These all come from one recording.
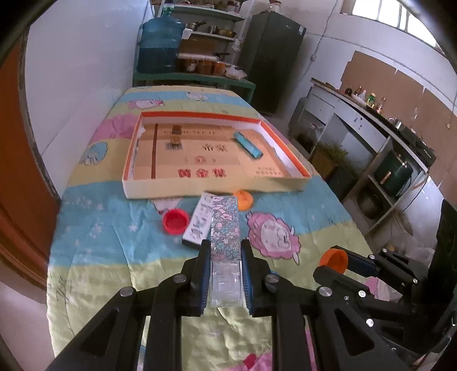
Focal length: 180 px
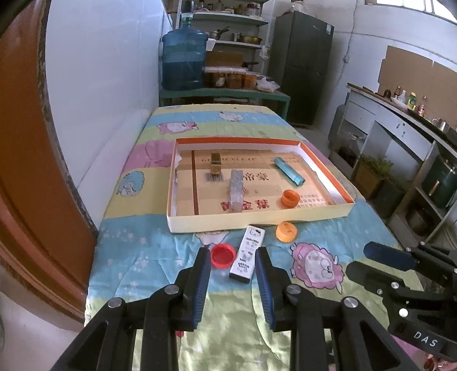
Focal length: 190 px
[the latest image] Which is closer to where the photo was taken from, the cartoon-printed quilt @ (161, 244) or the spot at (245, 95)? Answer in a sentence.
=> The nearer one is the cartoon-printed quilt @ (161, 244).
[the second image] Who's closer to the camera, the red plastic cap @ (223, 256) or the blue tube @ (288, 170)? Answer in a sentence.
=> The red plastic cap is the nearer one.
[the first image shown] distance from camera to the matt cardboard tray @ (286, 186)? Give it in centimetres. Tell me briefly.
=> 28.0 centimetres from the camera.
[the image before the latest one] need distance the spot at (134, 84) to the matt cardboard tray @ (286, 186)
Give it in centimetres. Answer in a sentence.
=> It's about 103.5 centimetres.
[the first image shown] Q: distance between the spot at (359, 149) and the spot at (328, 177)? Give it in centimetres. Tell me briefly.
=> Somewhere around 43.6 centimetres.
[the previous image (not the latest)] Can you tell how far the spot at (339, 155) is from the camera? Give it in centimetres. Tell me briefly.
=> 121.2 centimetres, roughly.
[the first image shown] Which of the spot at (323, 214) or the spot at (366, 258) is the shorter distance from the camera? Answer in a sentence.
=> Pretty sure it's the spot at (366, 258).
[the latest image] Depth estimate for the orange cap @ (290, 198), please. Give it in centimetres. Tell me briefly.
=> Roughly 31.1 centimetres.
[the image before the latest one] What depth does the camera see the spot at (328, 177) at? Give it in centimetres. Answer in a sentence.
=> I'd say 126.8 centimetres.
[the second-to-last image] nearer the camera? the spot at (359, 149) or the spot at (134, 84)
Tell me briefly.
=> The spot at (134, 84), by the look of it.
